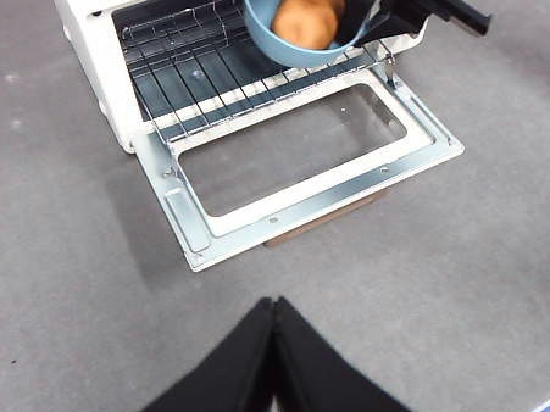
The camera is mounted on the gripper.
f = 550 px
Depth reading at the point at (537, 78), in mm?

Depth: 654 millimetres.

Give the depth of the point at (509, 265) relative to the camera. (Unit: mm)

I'd say 528 millimetres.

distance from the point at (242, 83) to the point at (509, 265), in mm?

They're about 328 millimetres apart.

